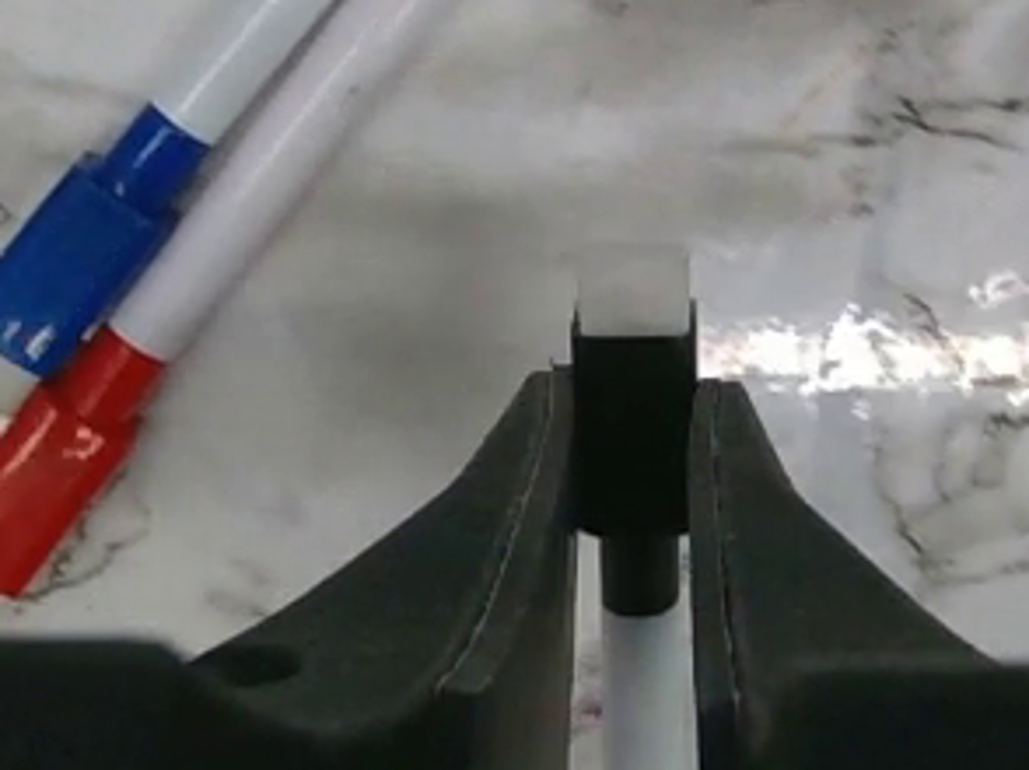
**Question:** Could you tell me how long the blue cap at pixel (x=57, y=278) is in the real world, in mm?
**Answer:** 32

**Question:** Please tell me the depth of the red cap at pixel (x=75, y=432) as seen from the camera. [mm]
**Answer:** 160

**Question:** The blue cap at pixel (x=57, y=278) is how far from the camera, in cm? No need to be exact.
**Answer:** 16

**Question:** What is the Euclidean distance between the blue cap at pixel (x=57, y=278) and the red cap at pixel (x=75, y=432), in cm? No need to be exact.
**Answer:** 2

